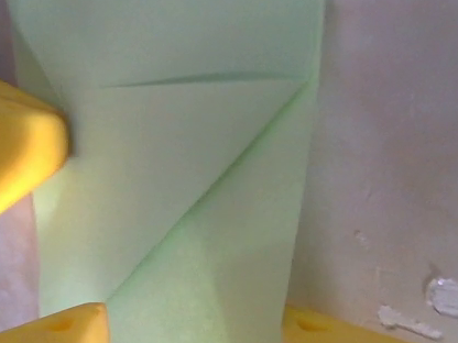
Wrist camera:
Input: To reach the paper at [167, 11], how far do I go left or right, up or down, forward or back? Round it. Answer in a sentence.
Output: Relative to the jaws and in their own frame, the paper at [167, 11] is 0.00m left, 0.06m up and 0.04m forward.
